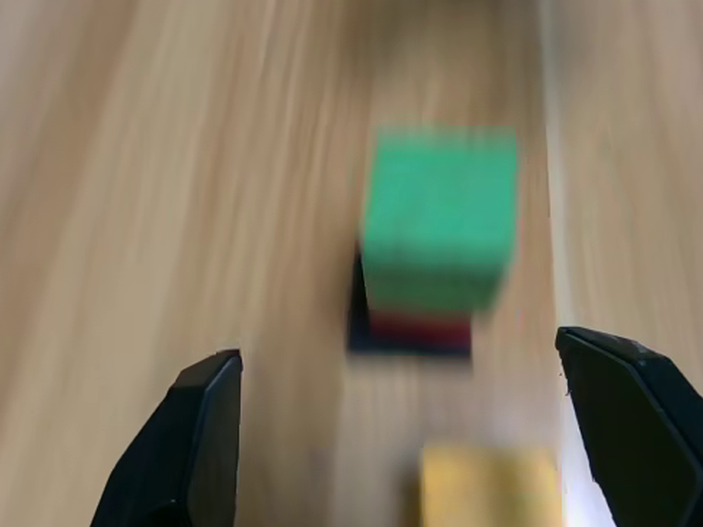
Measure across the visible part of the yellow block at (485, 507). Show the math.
Physical span ≈ 4.1 cm
Endpoints: (417, 505), (562, 511)
Span in the image = √((562 − 417)² + (511 − 505)²) = 145 px
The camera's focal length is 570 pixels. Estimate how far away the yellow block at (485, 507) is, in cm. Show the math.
Distance = focal length × physical span ÷ span in the image = 570 × 4.1 ÷ 145 = 16.1 cm
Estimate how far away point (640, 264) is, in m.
0.234
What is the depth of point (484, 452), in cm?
16.8
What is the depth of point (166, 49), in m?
0.299
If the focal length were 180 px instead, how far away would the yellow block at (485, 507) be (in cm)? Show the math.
Distance = focal length × physical span ÷ span in the image = 180 × 4.1 ÷ 145 = 5.1 cm
